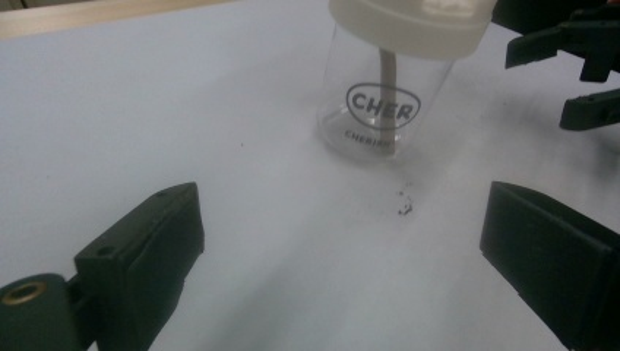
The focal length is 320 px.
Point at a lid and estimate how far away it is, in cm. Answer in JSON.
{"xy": [423, 28], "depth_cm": 13.9}
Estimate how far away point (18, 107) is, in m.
0.204
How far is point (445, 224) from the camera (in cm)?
19.8
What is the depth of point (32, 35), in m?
0.259
